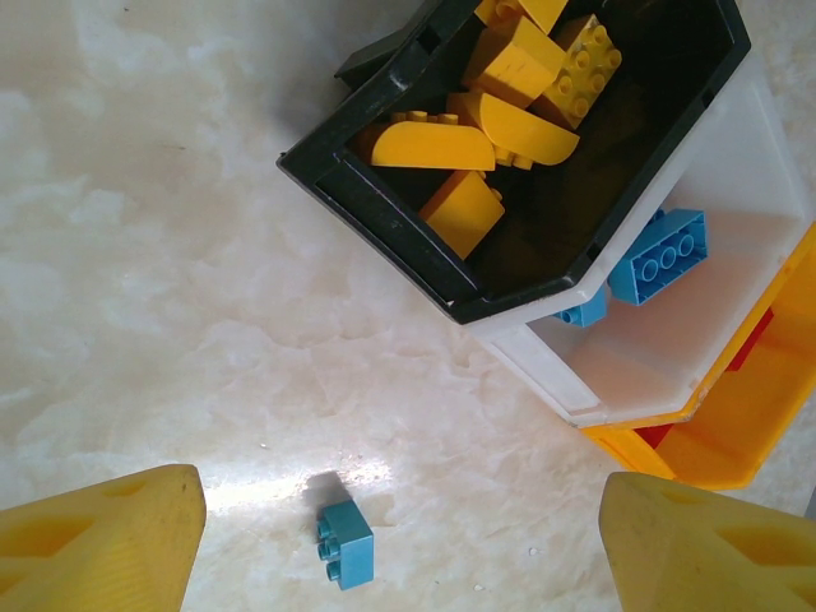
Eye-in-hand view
Which way should the wrist camera pan, right or left, to push the white bin near (759, 172) out of the image soonest? Answer in JSON.

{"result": "left"}

Turning the photo upside down by spinning it 180 degrees, on which side would the white bin near (759, 172) appear, right or left? Answer in JSON.

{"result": "left"}

